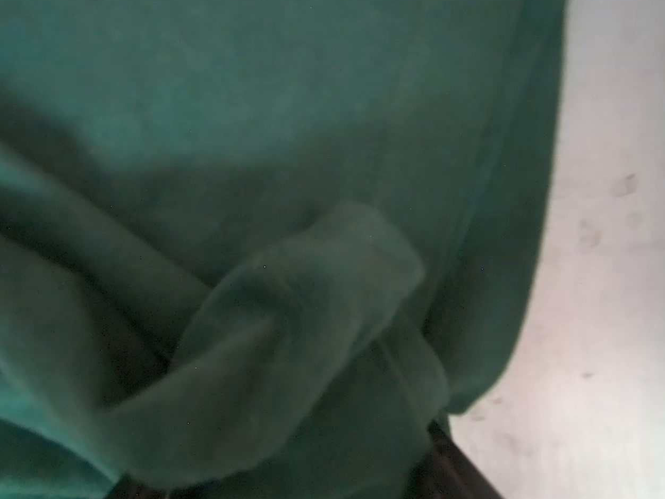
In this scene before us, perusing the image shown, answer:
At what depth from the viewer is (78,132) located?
82mm

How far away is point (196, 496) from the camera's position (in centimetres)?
8.0

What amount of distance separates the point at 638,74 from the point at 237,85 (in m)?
0.099

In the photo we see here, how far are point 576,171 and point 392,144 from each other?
1.91 inches

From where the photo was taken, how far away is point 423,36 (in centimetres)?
8.3

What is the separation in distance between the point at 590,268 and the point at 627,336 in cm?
1.9

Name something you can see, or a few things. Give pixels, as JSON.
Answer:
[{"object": "green cloth", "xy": [301, 302]}]

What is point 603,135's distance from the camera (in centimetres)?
9.6

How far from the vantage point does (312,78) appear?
0.271 feet

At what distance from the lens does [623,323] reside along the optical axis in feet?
0.330

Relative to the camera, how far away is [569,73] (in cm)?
9.4

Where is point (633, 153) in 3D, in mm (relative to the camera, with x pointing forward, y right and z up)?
(96, 75, 23)

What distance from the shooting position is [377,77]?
83 millimetres

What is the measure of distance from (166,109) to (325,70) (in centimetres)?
3.9

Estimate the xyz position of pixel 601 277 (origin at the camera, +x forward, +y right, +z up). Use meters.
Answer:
(0.099, 0.068, -0.006)
